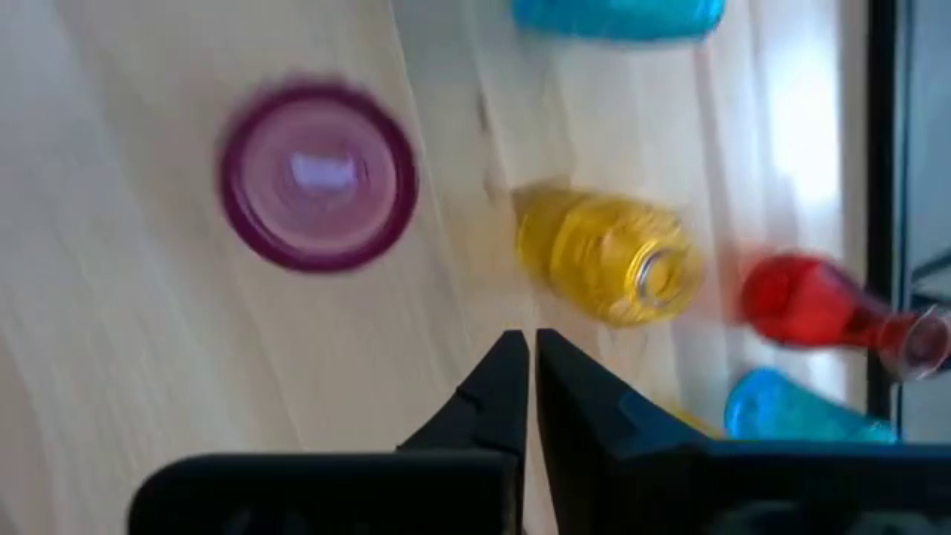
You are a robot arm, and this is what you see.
**Question:** Does the yellow vase near (609,256) surpass 10 cm in width?
**Answer:** No

**Question:** Which is the far one, the yellow vase near (609,256) or the red vase near (825,303)?
**Answer:** The red vase

**Question:** what is distance between the yellow vase near (609,256) and the red vase near (825,303)
**Answer:** 18.9 cm

